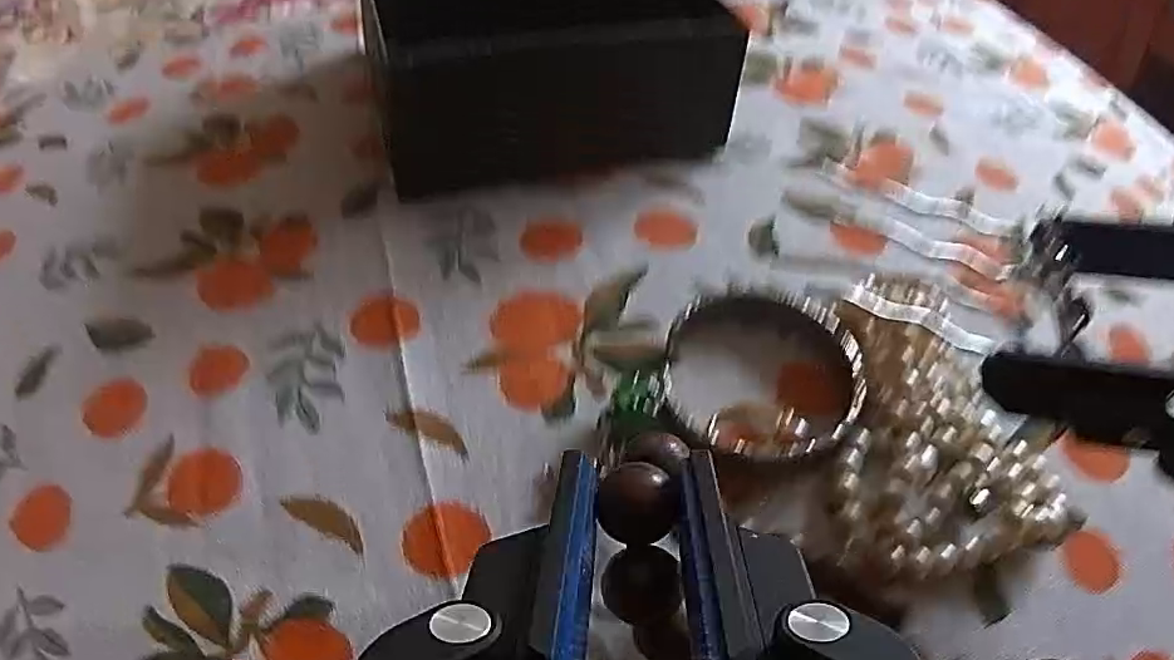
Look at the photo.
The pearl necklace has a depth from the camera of 19.2 centimetres.
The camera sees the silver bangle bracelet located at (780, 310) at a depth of 23.2 centimetres.
